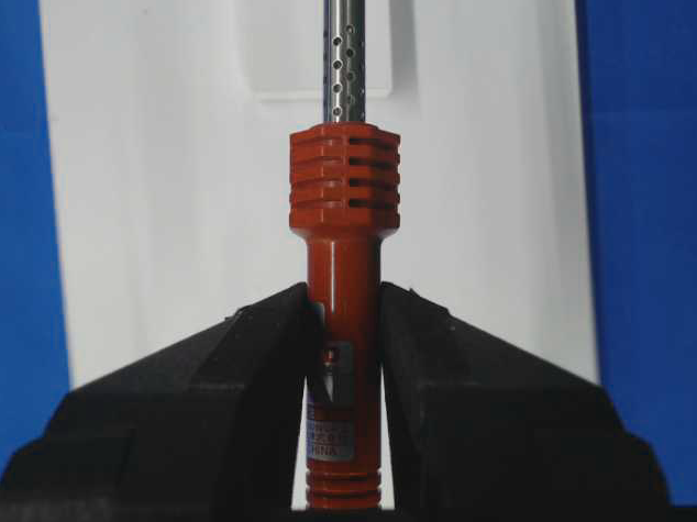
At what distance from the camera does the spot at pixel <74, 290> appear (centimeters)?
Around 29.1 cm

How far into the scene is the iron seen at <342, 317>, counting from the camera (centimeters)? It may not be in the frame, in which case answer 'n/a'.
Around 14.9 cm

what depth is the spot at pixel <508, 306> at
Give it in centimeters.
Around 31.4 cm

